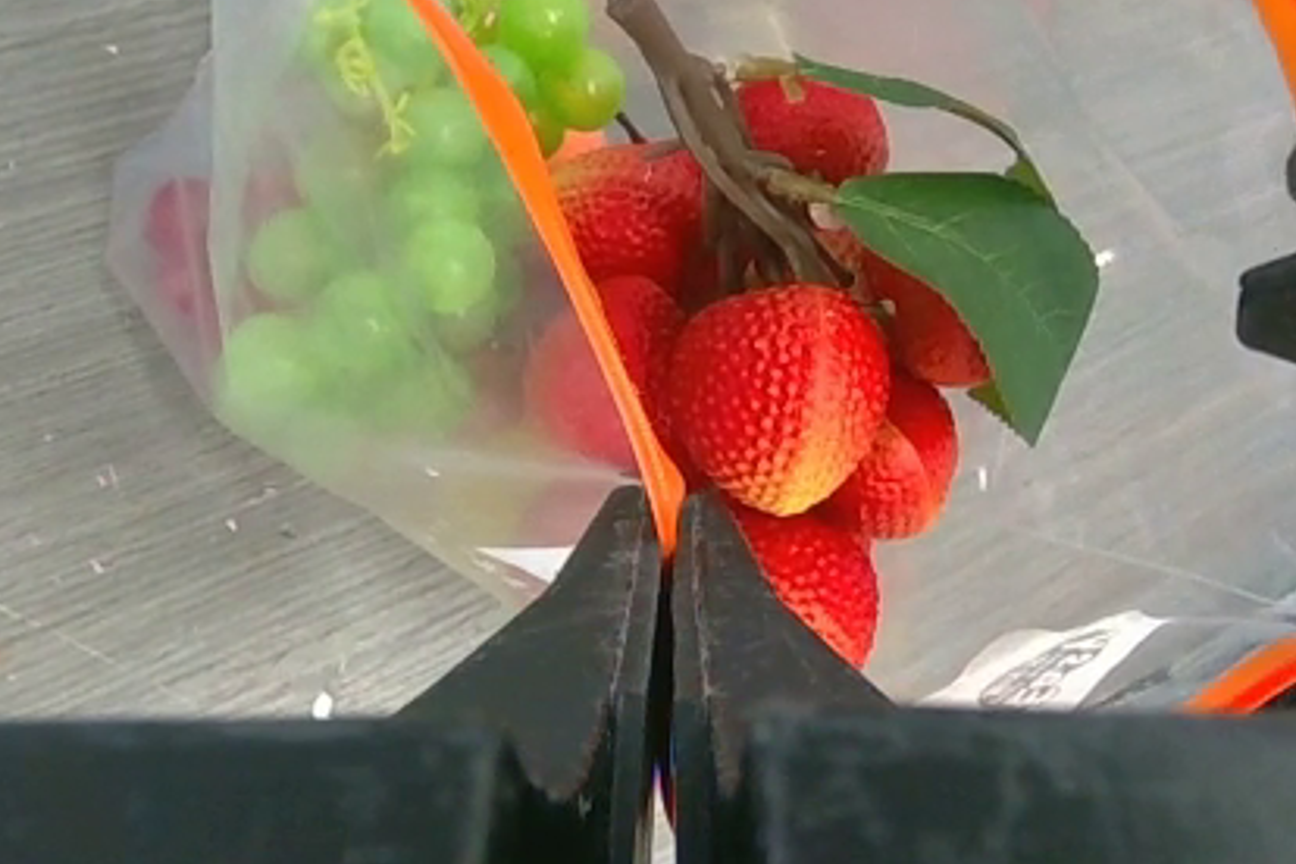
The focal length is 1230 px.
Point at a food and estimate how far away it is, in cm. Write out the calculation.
Position in the image: (784, 367)
Opposite edges: (779, 289), (779, 514)
Apparent size = 514 - 289 = 225 px
Physical size ≈ 3.7 cm
Depth = focal length × physical size / apparent size = 1230 × 3.7 / 225 = 20.2 cm
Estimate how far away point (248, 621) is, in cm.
33.2
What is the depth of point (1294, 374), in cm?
50.9
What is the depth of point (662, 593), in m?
0.113
